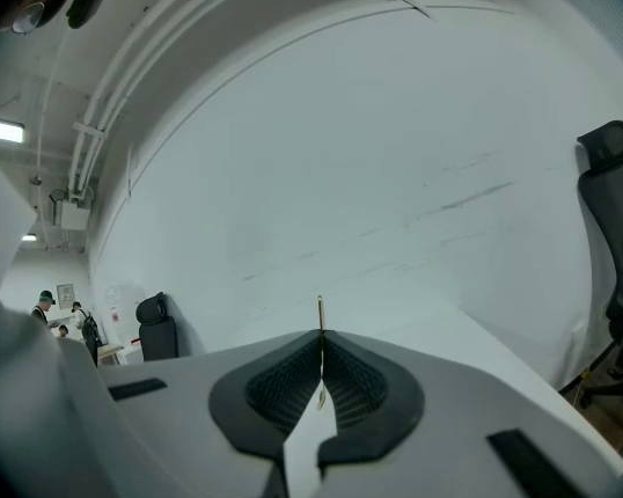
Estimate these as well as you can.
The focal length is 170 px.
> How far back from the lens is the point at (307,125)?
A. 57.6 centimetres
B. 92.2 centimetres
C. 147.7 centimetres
A
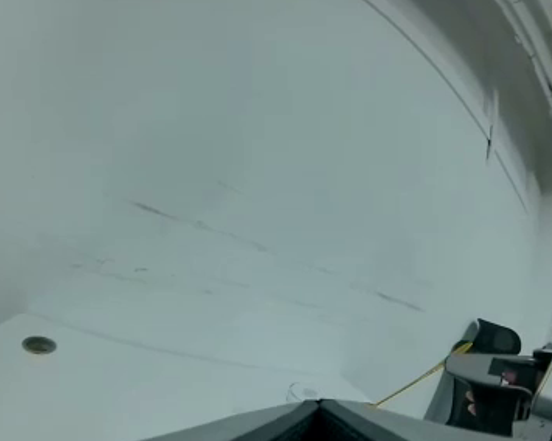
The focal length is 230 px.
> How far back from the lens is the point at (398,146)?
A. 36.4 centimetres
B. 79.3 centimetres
B
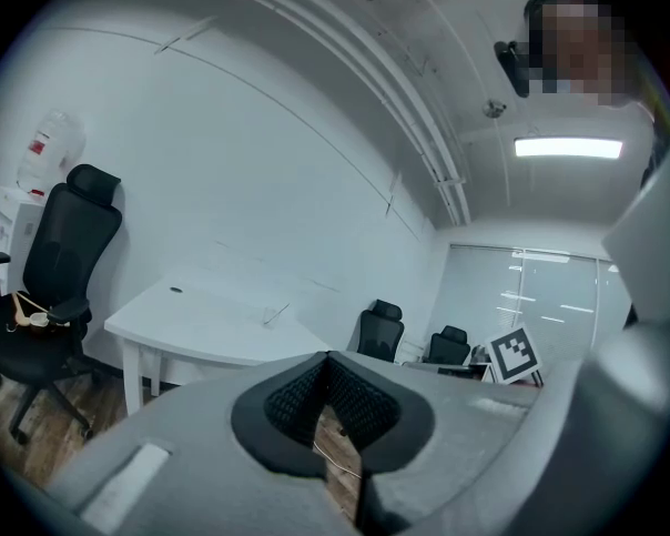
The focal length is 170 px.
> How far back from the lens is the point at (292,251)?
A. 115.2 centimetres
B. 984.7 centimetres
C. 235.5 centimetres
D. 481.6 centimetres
A
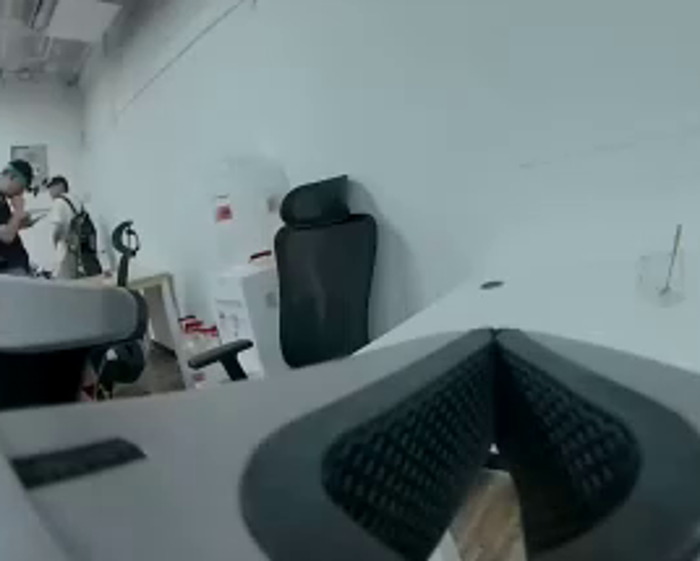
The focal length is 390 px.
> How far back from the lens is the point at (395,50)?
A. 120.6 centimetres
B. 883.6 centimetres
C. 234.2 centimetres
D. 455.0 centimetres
A
